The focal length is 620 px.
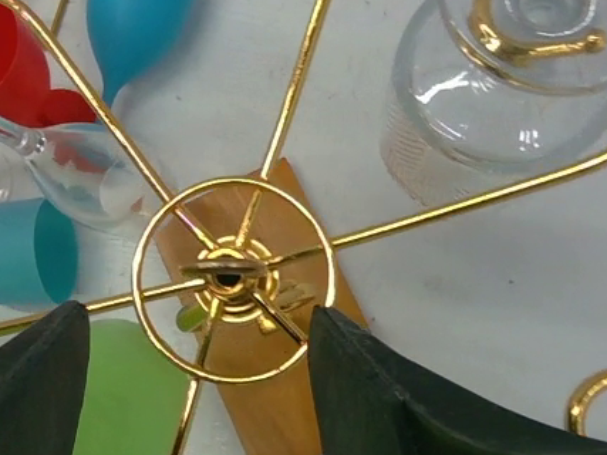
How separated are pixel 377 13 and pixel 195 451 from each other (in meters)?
0.381

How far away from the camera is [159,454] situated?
9.69 inches

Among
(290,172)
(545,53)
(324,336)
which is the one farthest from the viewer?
(290,172)

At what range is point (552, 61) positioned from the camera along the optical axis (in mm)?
170

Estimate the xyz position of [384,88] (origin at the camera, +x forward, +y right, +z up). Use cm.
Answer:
(51.4, 6.3, 11.1)

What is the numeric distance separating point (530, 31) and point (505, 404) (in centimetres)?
36.8

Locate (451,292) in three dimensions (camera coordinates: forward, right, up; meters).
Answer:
(0.489, 0.109, -0.049)

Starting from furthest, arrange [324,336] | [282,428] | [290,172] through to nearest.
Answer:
[290,172] → [282,428] → [324,336]

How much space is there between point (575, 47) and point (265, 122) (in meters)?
0.358

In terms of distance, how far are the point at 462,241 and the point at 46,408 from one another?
1.401 feet

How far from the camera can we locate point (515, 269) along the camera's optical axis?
49.3cm

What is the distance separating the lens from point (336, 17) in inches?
20.55

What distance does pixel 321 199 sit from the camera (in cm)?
50.0

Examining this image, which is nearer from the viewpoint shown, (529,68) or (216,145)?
(529,68)

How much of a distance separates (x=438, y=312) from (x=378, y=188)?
0.105 metres

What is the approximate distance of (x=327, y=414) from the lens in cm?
12.4

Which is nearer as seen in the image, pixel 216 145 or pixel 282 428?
pixel 282 428

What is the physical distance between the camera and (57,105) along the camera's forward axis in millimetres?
421

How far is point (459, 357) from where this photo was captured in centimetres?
48.2

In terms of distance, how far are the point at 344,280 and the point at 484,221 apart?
117mm

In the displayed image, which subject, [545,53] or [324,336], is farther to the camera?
[545,53]

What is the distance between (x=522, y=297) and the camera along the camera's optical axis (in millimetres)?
489

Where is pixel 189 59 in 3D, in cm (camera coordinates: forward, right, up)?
(51.7, -9.7, 14.3)
